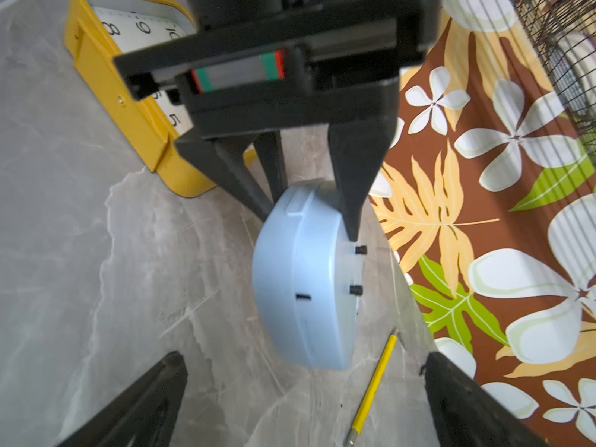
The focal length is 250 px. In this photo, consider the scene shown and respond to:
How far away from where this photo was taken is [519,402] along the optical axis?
0.433m

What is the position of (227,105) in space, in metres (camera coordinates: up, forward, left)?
(0.035, 0.081, 0.023)

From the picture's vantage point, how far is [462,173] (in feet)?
1.362

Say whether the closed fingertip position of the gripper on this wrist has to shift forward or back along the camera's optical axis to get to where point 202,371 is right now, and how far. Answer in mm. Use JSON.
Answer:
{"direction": "forward", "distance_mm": 80}

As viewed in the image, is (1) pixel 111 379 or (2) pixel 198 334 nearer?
(1) pixel 111 379

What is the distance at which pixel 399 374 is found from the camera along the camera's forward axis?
34.1cm

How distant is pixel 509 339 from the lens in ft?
1.386

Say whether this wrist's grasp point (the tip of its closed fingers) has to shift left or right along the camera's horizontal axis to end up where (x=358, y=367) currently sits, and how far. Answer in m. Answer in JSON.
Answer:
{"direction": "right", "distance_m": 0.066}

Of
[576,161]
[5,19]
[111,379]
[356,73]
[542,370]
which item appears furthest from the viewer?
[542,370]

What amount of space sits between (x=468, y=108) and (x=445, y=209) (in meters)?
0.156

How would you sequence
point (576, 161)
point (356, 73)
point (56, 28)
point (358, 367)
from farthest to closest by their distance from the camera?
point (576, 161) > point (358, 367) > point (56, 28) > point (356, 73)

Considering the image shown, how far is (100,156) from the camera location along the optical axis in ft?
0.587

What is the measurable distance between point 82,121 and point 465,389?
0.831ft

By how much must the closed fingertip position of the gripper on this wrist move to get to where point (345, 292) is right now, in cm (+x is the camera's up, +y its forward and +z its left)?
(1.7, 3.3, -2.1)

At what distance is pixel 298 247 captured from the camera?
0.355 feet

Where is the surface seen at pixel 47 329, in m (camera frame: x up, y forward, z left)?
(-0.051, 0.133, 0.130)

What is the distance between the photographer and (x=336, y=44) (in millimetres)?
66

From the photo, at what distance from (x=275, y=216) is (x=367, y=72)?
0.069 metres

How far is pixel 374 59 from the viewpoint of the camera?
0.070 m

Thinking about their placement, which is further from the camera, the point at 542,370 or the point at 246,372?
the point at 542,370

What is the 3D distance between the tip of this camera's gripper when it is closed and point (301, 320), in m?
0.019

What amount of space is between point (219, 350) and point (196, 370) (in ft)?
0.065

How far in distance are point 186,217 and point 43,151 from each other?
9.0 centimetres

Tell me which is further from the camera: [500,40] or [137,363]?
[500,40]

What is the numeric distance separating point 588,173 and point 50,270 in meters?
0.569

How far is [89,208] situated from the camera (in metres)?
0.164

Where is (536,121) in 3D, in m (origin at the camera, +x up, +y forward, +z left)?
(0.136, 0.350, -0.341)
